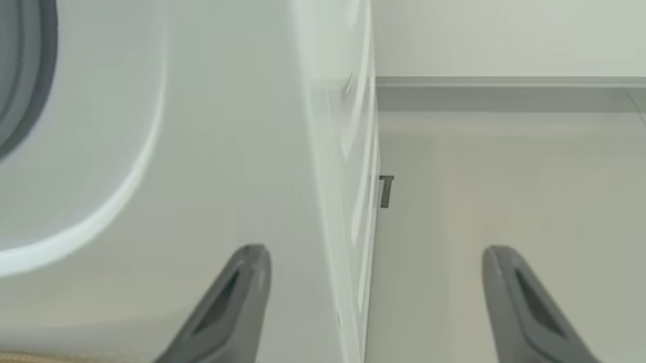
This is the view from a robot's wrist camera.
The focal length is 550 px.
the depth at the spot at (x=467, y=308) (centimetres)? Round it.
about 62cm

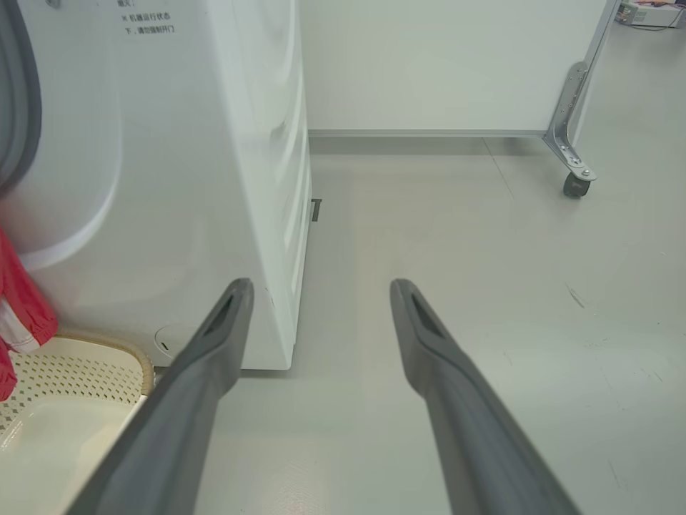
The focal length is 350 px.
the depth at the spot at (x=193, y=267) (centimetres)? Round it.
about 32cm

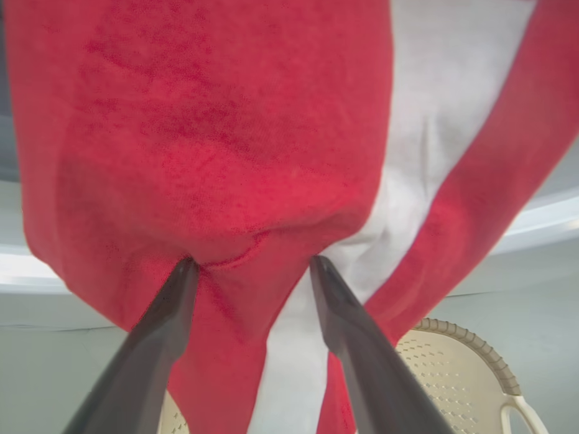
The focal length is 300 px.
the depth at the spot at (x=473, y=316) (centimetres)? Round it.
about 43cm

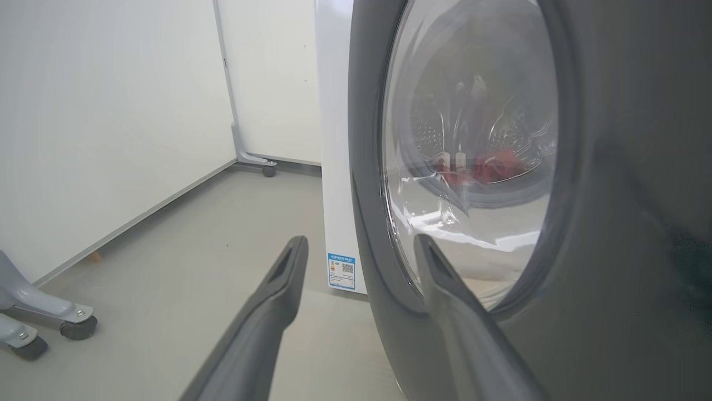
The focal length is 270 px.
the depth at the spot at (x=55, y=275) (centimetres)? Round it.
about 55cm

